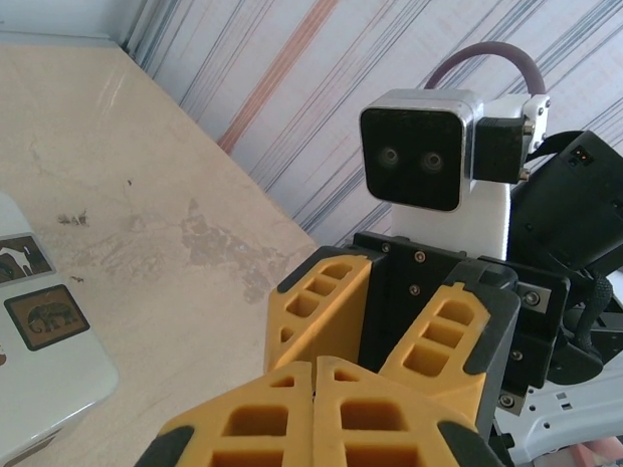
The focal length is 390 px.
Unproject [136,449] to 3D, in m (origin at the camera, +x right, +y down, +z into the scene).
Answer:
(-0.144, 0.177, 0.316)

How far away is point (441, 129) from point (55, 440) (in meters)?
0.33

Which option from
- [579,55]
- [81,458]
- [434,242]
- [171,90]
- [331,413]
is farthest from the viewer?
[171,90]

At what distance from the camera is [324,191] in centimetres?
72.4

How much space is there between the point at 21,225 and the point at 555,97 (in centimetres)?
64.6

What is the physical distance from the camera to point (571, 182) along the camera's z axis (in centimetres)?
19.0

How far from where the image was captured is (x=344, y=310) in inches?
5.69

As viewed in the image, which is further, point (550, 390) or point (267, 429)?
point (550, 390)

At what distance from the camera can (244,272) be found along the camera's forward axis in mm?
528

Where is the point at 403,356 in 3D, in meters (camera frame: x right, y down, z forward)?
(0.025, 0.034, 0.108)

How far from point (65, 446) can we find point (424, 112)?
0.34 meters

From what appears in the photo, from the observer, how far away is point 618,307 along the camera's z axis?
25.8cm

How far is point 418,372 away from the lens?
11.2 cm

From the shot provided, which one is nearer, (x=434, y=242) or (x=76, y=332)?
(x=434, y=242)

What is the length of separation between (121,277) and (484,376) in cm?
39.0

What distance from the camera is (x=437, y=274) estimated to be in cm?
16.0

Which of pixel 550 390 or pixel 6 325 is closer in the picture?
pixel 6 325

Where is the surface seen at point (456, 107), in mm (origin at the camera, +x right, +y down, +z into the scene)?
(50, -43, 135)

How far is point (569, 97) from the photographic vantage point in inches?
21.49

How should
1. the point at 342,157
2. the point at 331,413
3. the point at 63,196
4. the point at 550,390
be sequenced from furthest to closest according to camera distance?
the point at 342,157 > the point at 63,196 > the point at 550,390 > the point at 331,413

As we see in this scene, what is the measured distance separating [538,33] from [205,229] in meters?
0.53

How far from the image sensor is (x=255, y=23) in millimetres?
654
